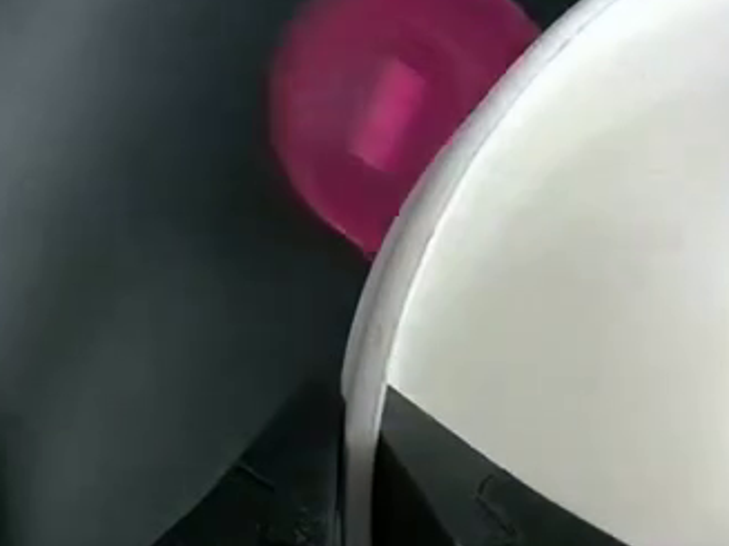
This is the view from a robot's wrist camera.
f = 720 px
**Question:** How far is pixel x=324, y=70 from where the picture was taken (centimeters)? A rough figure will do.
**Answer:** ~33 centimeters

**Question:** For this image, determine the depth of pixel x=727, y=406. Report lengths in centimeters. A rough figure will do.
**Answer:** ~14 centimeters

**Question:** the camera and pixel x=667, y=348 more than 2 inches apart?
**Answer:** Yes

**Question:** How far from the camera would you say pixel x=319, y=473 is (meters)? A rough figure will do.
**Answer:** ~0.07 meters

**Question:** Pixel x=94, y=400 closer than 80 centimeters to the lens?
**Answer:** Yes

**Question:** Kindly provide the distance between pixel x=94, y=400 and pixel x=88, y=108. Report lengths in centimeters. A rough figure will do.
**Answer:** ~13 centimeters

